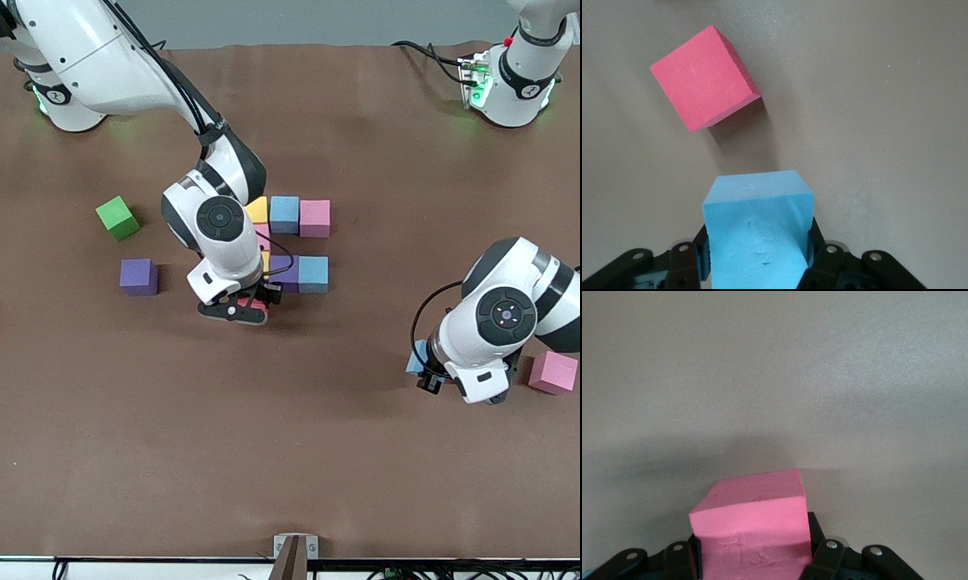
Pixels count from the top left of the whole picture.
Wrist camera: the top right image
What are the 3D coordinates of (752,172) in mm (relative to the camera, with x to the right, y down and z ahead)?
(-27, 28, 257)

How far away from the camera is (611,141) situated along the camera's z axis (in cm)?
25.9

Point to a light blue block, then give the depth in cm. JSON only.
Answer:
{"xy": [756, 223], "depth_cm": 12.6}

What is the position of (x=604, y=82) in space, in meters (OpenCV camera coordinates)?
(-0.184, -0.069, 0.247)

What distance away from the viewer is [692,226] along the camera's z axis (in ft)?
0.897

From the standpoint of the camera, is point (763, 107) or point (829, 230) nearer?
point (763, 107)

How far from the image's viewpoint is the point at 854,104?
0.237 meters

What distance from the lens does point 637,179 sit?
26.6 centimetres

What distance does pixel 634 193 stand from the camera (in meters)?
0.269

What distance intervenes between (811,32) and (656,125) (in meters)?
0.190

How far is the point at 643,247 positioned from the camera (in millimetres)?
283

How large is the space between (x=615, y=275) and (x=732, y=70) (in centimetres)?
14.4

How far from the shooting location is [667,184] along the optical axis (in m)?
0.265

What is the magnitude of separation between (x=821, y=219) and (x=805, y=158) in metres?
0.072

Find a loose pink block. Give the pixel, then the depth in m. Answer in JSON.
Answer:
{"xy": [702, 77], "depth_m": 0.183}

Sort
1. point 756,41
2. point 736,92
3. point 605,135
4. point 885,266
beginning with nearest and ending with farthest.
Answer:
1. point 885,266
2. point 736,92
3. point 756,41
4. point 605,135

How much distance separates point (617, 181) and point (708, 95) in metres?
0.174

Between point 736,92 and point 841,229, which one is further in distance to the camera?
point 841,229

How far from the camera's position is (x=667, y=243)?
28.0 centimetres
